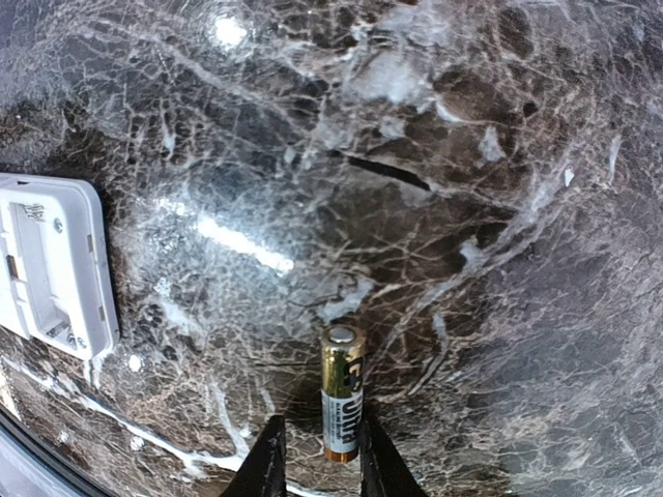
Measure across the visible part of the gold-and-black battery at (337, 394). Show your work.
Actual span ≈ 1.0 cm
Endpoints: (321, 394), (362, 394)
Span in pixels = 362 - 321 = 41 px
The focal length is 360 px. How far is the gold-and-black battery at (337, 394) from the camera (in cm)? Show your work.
Distance = focal length · actual span / span in pixels = 360 · 1.0 / 41 = 8.8 cm
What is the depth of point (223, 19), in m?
0.063
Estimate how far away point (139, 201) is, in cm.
8.2
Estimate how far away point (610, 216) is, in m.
0.063
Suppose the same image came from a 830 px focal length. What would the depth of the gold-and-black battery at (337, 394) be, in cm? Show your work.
Distance = focal length · actual span / span in pixels = 830 · 1.0 / 41 = 20.2 cm
